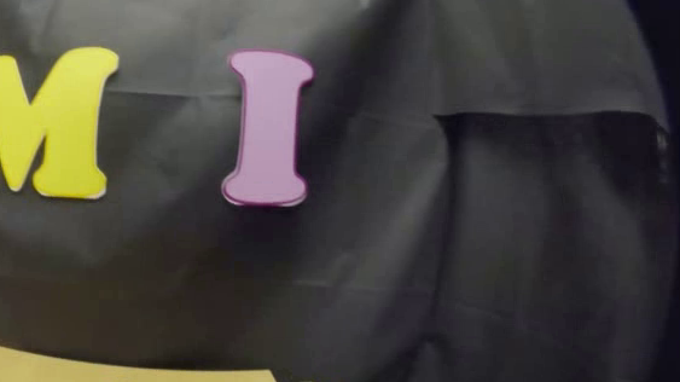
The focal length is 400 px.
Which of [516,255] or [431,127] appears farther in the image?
[431,127]

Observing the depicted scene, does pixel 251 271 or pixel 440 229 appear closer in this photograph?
pixel 251 271

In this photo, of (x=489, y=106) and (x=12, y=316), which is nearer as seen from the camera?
(x=12, y=316)

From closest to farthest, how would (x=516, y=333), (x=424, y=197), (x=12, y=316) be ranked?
1. (x=12, y=316)
2. (x=516, y=333)
3. (x=424, y=197)

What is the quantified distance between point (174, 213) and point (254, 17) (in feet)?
1.603

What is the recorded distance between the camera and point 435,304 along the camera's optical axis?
90.4cm

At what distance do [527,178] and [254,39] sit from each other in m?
0.663

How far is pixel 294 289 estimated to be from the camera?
29.14 inches

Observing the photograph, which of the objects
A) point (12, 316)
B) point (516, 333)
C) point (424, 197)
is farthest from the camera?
point (424, 197)

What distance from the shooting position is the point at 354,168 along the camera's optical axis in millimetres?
805

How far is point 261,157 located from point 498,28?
0.723 meters

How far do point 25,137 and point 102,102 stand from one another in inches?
6.67

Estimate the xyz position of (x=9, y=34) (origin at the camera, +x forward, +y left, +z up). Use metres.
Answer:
(0.509, 0.643, 0.409)

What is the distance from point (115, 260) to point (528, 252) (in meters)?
0.833

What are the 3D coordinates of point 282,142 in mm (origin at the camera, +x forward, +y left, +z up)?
(695, 104, 102)

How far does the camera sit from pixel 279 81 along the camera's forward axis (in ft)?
2.281

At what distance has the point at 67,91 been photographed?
0.555m

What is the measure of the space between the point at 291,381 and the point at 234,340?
0.621 ft

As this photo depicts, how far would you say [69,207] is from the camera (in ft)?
1.809

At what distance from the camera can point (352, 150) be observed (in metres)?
0.806

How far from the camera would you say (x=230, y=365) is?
27.20 inches

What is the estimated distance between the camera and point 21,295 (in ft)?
1.666

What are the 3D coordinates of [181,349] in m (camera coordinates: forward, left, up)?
(0.647, 0.296, -0.360)
